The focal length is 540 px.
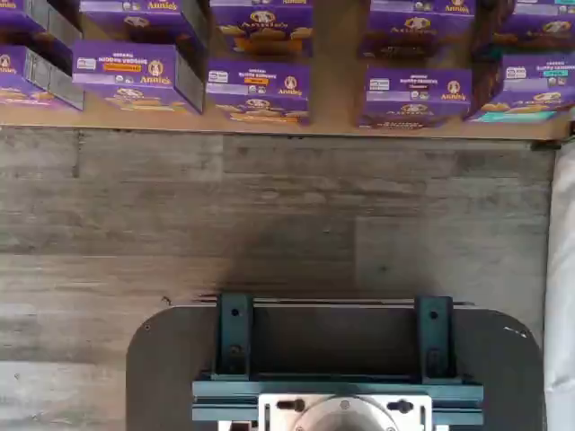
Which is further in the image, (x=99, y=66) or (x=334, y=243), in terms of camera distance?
(x=334, y=243)

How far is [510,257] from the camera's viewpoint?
0.99m

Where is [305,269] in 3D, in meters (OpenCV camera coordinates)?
(0.018, 0.083, 1.006)

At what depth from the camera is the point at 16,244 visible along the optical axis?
1.02 meters

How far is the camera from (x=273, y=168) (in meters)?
1.01

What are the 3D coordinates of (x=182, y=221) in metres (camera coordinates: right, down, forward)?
(-0.210, -0.007, 1.013)

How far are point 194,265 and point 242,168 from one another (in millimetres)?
202

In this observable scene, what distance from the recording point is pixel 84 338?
3.346ft

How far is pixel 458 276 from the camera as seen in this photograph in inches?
39.24

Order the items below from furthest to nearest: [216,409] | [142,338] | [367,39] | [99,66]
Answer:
1. [367,39]
2. [99,66]
3. [142,338]
4. [216,409]

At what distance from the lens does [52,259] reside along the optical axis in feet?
3.35

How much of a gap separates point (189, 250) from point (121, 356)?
0.23m

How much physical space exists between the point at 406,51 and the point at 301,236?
0.37m

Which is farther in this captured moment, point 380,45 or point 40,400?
point 40,400

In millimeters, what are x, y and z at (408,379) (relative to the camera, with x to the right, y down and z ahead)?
(128, 174, 615)

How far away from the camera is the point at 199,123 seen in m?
0.94

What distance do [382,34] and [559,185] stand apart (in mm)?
424

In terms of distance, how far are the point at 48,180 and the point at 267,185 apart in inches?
16.14

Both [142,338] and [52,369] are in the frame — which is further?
[52,369]

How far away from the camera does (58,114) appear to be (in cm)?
95.3

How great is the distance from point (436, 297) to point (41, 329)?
0.75 meters

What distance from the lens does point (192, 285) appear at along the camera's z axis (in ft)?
3.33

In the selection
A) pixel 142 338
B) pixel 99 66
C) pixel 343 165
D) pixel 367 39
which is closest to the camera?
pixel 142 338
